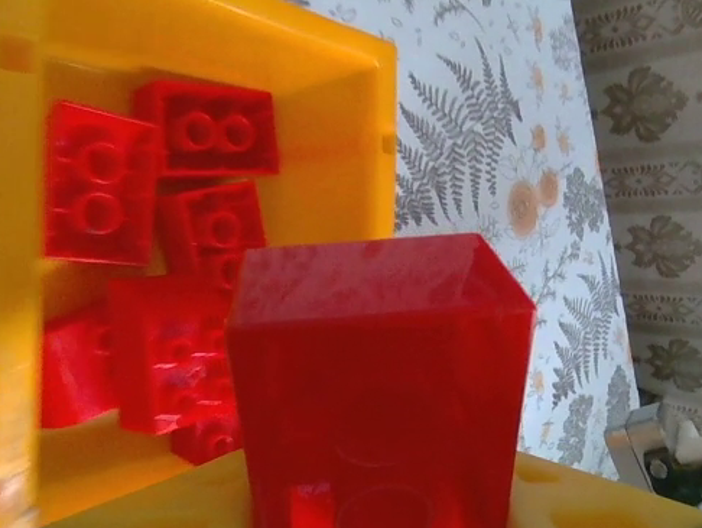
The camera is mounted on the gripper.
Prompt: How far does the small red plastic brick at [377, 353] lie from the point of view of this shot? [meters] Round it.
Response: 0.06 m

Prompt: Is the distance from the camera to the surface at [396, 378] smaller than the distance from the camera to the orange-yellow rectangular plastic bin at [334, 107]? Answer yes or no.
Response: yes

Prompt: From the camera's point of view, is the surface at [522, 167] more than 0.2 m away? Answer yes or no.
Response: yes

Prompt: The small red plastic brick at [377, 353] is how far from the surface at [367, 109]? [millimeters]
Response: 141 mm

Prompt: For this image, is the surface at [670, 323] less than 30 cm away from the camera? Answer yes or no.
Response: no

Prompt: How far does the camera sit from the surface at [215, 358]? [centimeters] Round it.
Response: 18 cm

